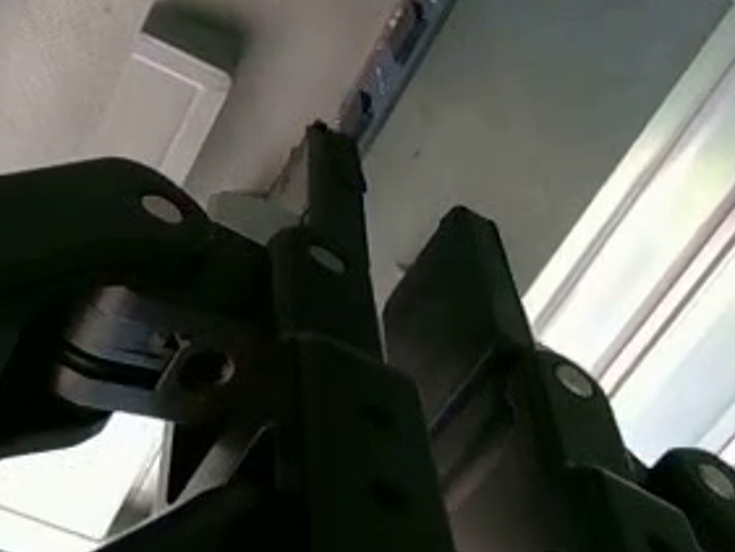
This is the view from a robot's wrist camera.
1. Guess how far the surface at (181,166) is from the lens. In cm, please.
18.1
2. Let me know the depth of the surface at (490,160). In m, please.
0.195
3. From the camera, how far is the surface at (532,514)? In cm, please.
10.9
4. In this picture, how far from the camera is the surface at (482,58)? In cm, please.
18.5
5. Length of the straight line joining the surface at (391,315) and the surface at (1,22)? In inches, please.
3.4
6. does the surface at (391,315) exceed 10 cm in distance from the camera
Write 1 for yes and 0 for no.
1
